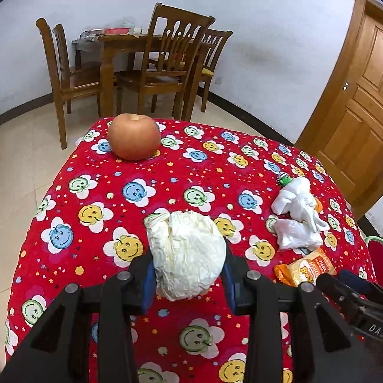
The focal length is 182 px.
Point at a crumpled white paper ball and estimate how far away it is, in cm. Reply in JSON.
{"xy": [186, 251], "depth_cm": 9.4}
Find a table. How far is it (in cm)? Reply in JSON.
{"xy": [125, 45], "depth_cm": 68.0}
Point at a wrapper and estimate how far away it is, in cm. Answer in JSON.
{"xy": [305, 266], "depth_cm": 16.0}
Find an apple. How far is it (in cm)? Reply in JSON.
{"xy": [133, 136], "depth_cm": 21.6}
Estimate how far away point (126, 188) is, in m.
0.21
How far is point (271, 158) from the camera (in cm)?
33.1
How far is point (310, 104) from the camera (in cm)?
119.3
